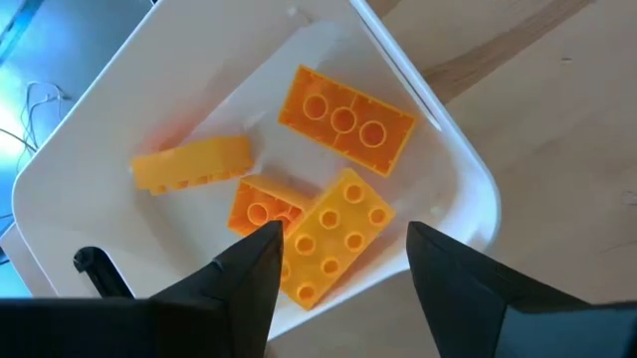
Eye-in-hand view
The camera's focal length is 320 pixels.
**Suppose the orange block at (332, 113) is pushed on its right side, camera view. Does it slide toward the long yellow-orange block at (213, 159)?**
yes

**If the long yellow-orange block at (213, 159) were pushed sideways toward the image's nearest edge, would it go left or right?**
left

